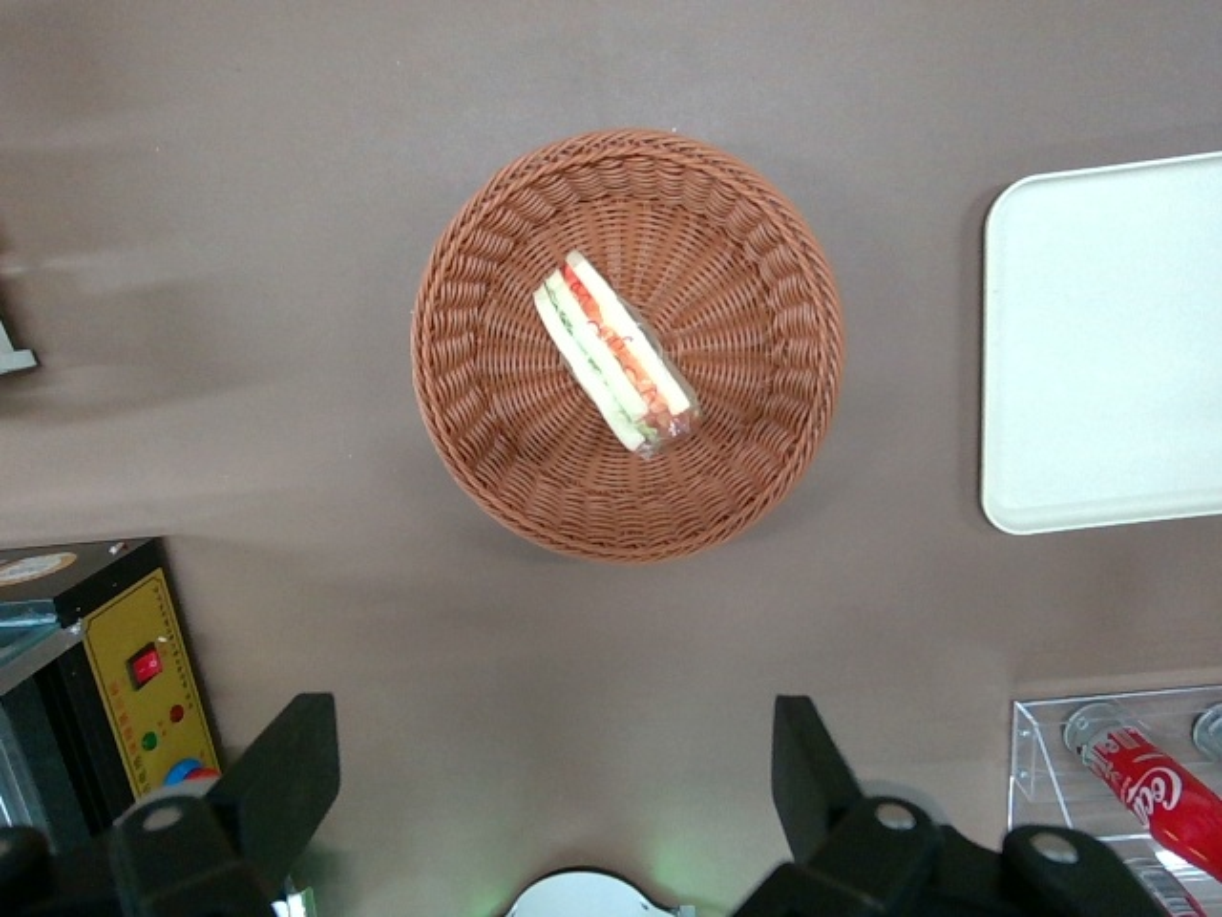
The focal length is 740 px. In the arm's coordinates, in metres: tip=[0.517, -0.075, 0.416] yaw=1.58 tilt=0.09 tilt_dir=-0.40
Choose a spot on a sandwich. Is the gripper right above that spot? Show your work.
Sandwich: pixel (615, 358)
Spot straight below the gripper: (616, 402)
Offset right in the picture ≈ 0.003 m
Offset up in the picture ≈ 0.044 m
Picture right, in the arm's axes = (cos(yaw), sin(yaw)) = (cos(1.58), sin(1.58)) = (-0.009, 1.000)
Picture up, in the arm's axes = (-sin(yaw), cos(yaw)) = (-1.000, -0.009)
Move = offset right × picture right + offset up × picture up = 0.003 × (-0.009, 1.000) + 0.044 × (-1.000, -0.009) = (-0.044, 0.003) m
Goal = tip + move = (0.517, -0.075) + (-0.044, 0.003) = (0.473, -0.072) m
Length of the move = √((-0.044)² + 0.003²) = 0.044 m
Lined up (within 0.02 m)? 0.044 ≥ 0.02, so no
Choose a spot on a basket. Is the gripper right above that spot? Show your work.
Basket: pixel (753, 287)
Spot straight below the gripper: (616, 402)
Offset right in the picture ≈ 0.099 m
Offset up in the picture ≈ 0.085 m
Picture right, in the arm's axes = (cos(yaw), sin(yaw)) = (cos(1.58), sin(1.58)) = (-0.009, 1.000)
Picture up, in the arm's axes = (-sin(yaw), cos(yaw)) = (-1.000, -0.009)
Move = offset right × picture right + offset up × picture up = 0.099 × (-0.009, 1.000) + 0.085 × (-1.000, -0.009) = (-0.086, 0.098) m
Goal = tip + move = (0.517, -0.075) + (-0.086, 0.098) = (0.431, 0.023) m
Length of the move = √((-0.086)² + 0.098²) = 0.130 m
Lined up (within 0.02 m)? 0.130 ≥ 0.02, so no
